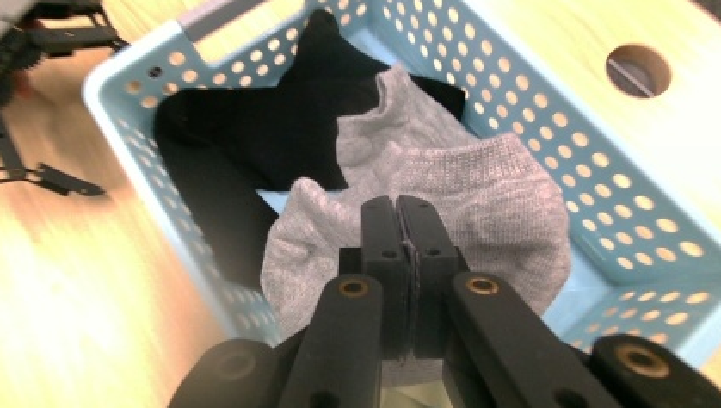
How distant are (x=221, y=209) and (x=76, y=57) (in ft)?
0.68

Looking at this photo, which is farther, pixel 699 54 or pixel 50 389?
pixel 699 54

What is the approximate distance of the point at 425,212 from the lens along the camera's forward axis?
0.317 ft

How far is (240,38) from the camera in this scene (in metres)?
0.31

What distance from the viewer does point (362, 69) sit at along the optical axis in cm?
27.4

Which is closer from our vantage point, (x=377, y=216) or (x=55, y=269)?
(x=377, y=216)

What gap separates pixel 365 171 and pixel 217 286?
116mm

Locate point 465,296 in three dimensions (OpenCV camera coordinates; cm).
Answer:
(1.9, 1.7, 6.7)

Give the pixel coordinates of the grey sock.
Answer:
(503, 195)

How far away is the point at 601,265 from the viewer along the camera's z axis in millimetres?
244

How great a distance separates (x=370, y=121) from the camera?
23.4 centimetres

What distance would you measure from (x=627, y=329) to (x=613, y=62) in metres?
0.22

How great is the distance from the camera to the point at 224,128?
0.27 meters

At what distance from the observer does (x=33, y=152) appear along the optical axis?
285 millimetres

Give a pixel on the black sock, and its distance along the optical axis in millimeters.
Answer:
[281,128], 271 millimeters

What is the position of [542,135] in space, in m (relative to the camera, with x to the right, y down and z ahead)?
(0.109, -0.041, 0.223)

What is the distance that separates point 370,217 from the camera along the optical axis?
95mm

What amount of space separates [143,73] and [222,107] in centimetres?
5.7

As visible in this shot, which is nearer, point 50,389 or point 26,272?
point 50,389
